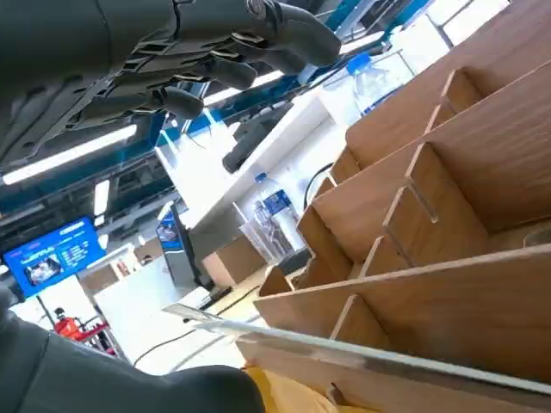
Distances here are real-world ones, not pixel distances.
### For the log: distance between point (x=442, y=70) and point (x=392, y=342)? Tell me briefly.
approx 141 millimeters

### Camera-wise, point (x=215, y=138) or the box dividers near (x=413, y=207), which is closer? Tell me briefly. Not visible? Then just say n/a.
That would be the box dividers near (x=413, y=207).

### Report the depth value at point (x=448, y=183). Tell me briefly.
Around 163 millimeters.

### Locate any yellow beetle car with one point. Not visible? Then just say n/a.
n/a

